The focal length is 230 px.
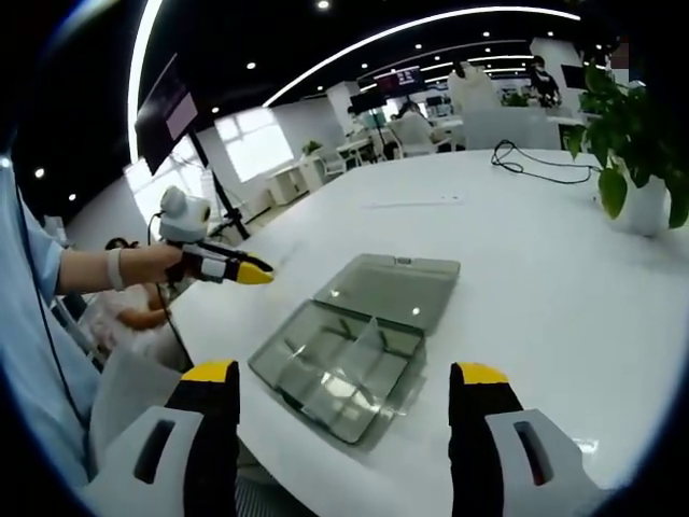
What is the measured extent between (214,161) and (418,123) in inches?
162.31

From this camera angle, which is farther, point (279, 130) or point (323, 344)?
point (279, 130)

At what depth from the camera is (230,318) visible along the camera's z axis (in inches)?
15.92

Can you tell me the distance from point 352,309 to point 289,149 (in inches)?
222.60

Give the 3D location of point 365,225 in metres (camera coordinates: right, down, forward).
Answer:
(0.047, -0.087, 0.524)

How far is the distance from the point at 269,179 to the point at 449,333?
4939 millimetres

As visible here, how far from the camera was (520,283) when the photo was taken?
8.73 inches

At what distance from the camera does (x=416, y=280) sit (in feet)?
0.900

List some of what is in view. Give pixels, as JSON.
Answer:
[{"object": "box", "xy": [345, 361]}]

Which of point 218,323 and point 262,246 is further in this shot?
point 262,246

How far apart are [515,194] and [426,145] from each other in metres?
1.743

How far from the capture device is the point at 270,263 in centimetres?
54.5

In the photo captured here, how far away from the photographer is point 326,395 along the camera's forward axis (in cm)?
20.9

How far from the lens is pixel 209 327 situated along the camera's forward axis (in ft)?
1.315

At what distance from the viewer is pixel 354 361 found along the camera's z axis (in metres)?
0.216

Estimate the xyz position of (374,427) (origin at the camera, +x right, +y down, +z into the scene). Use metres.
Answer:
(0.026, 0.147, 0.164)

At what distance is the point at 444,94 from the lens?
12.761 ft

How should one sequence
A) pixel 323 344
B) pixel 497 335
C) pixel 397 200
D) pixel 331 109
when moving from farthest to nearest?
pixel 331 109 > pixel 397 200 > pixel 323 344 > pixel 497 335
